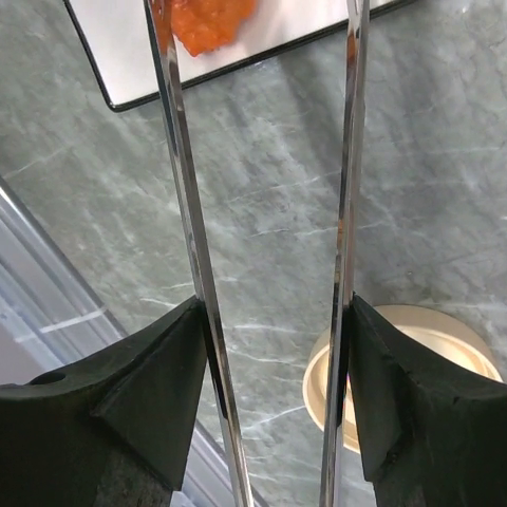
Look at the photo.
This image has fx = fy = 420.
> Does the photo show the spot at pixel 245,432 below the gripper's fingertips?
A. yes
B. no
A. yes
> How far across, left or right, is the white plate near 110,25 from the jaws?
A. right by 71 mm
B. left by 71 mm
B. left by 71 mm
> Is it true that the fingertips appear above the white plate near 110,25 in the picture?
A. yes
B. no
B. no
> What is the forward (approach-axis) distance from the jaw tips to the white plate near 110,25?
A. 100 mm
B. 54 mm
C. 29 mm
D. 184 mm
A. 100 mm
